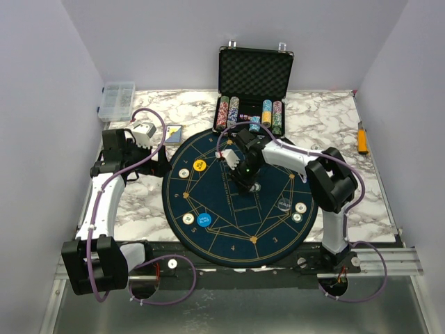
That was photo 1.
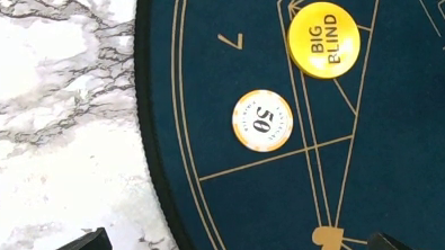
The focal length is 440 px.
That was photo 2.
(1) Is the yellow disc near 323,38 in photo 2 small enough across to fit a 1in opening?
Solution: nope
